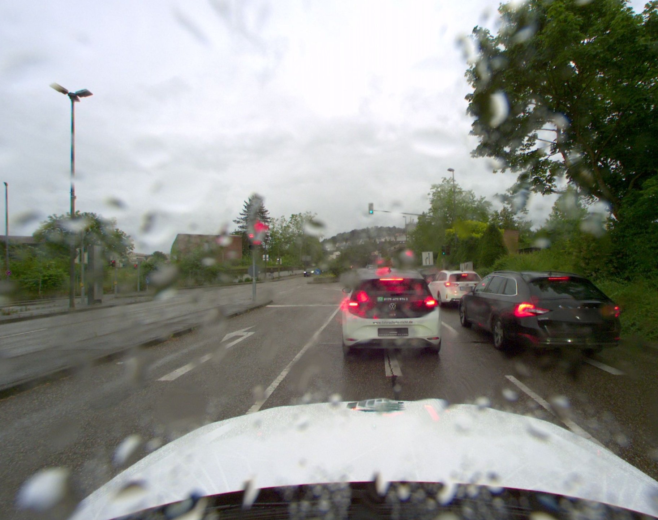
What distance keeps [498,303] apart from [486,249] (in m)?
20.4

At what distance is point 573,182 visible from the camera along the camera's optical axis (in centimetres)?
1216

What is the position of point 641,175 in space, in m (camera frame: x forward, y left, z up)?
(10.00, -9.86, 2.63)

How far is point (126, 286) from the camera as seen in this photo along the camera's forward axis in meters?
38.8

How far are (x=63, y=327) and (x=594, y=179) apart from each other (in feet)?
56.2

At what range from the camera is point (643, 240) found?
26.5ft

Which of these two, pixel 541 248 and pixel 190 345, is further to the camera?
pixel 541 248

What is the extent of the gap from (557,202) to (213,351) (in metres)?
50.0

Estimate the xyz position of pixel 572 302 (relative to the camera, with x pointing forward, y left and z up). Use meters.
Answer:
(4.97, -3.77, -0.64)

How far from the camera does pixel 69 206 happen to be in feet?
58.6

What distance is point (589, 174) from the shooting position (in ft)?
33.4

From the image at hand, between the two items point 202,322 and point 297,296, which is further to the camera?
point 297,296

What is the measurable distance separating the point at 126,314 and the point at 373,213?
19.6 meters

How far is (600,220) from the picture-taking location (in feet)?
32.5

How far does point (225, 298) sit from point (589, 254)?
18111 mm

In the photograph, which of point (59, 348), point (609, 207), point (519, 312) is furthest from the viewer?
point (609, 207)

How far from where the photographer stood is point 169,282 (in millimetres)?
40873

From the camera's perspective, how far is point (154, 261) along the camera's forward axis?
135 ft

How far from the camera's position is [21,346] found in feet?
27.9

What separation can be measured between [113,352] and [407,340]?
5258mm

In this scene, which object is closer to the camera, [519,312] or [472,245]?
[519,312]

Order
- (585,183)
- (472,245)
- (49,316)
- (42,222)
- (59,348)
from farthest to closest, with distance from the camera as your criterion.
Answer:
1. (42,222)
2. (472,245)
3. (49,316)
4. (585,183)
5. (59,348)

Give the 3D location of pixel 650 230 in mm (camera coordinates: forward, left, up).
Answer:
(7960, -8141, 753)
